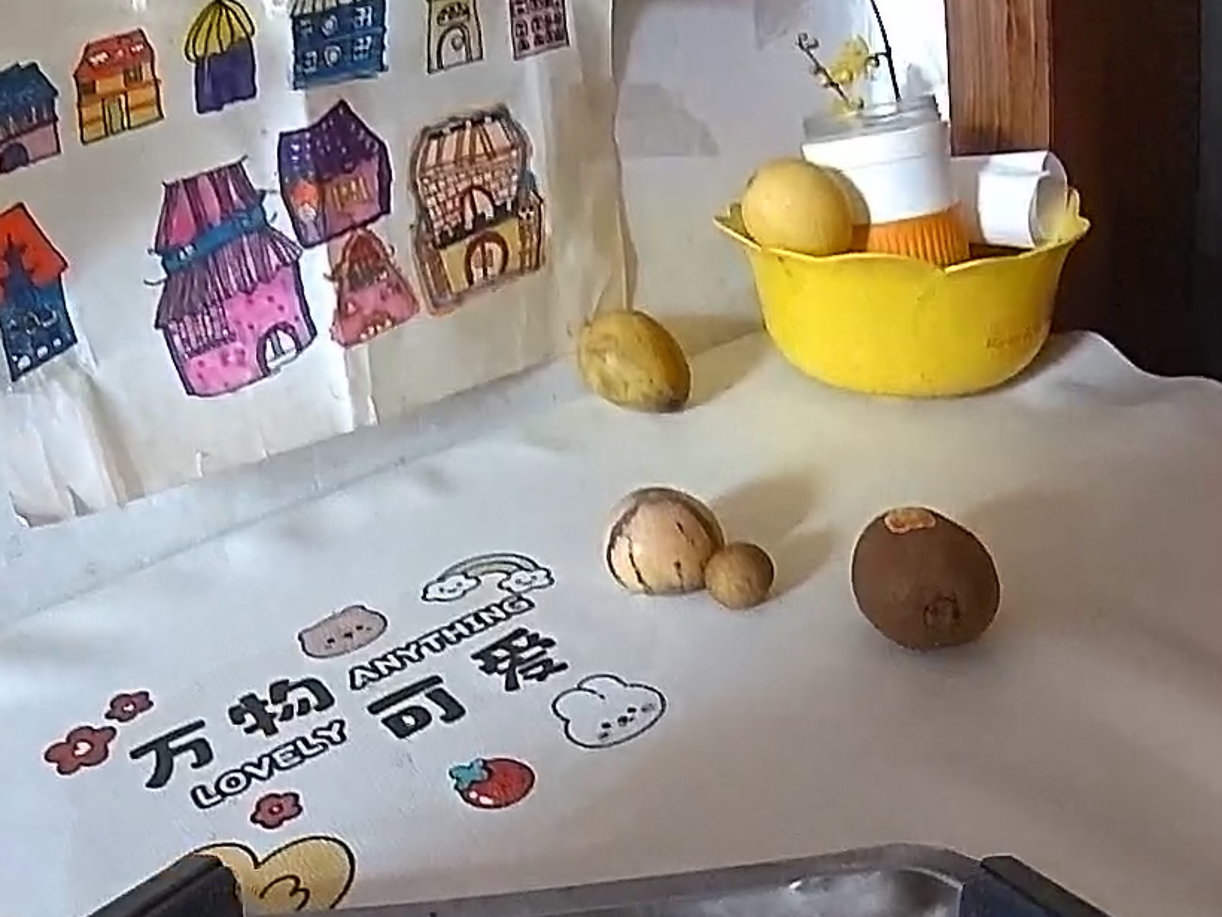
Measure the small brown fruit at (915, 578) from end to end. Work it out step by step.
Physical size ≈ 5.6 cm
Opposite edges: (851, 578), (997, 578)
Size in the image = 997 − 851 = 146 px
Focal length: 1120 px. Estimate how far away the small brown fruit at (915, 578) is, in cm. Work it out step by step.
Distance = focal length × physical size ÷ size in the image = 1120 × 5.6 ÷ 146 = 43.0 cm
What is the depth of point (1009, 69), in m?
0.611
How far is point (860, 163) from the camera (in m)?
0.556
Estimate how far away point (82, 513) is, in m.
0.496
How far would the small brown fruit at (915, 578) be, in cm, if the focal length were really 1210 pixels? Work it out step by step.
Distance = focal length × physical size ÷ size in the image = 1210 × 5.6 ÷ 146 = 46.4 cm
